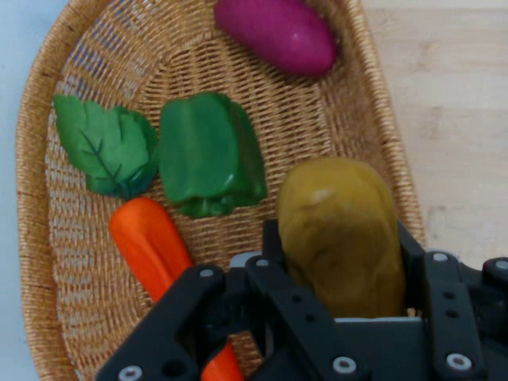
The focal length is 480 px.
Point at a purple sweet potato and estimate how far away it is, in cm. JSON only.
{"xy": [284, 31], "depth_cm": 32.0}
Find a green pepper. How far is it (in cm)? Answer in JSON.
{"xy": [210, 167], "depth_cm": 30.0}
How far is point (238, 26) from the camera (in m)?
0.345
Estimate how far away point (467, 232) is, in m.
0.303
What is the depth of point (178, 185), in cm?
30.4
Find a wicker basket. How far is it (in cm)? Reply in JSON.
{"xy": [138, 55], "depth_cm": 40.9}
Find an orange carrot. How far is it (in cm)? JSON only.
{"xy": [148, 241], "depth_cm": 33.2}
